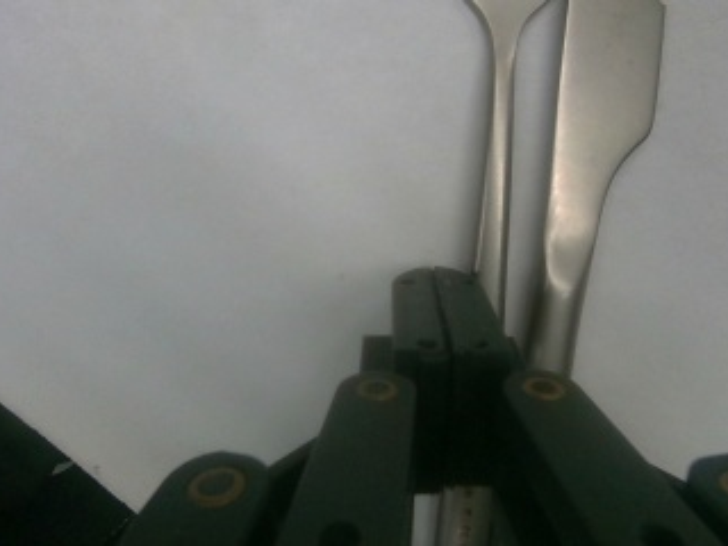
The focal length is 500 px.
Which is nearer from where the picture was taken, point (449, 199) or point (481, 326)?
point (481, 326)

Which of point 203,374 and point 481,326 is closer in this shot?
point 481,326

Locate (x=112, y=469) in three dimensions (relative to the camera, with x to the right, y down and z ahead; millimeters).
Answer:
(-60, 47, 121)

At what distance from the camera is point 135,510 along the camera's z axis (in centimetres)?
12.3

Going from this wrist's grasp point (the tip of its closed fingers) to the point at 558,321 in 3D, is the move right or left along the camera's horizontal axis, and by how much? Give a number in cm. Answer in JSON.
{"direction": "right", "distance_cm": 2.9}

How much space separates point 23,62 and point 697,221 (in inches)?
5.82

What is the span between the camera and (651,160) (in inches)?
4.06

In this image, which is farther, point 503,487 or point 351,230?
point 351,230

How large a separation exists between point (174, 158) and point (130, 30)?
27 mm

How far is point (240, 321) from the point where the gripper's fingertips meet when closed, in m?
0.043

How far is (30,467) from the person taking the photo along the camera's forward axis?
0.120 m

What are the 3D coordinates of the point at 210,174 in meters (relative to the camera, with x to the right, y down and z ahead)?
(-0.033, -0.021, 0.108)

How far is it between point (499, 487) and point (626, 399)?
0.189 feet

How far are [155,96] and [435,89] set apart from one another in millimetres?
59

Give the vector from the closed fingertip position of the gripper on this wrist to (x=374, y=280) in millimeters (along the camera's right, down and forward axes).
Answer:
(-12, -5, -1)

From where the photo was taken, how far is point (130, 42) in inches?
4.10

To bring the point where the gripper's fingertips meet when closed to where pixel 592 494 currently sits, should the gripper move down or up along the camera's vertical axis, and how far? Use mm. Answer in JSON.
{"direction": "down", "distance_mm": 16}

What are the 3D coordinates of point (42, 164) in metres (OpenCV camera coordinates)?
(-0.069, -0.023, 0.109)

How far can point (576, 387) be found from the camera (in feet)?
0.223

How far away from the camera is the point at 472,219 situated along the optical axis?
0.107m

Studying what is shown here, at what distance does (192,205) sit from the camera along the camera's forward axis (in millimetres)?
110

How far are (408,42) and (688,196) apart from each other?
0.069 metres

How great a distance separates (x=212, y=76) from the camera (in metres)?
0.105

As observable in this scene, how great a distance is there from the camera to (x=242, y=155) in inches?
4.22

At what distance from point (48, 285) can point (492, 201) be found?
0.100m
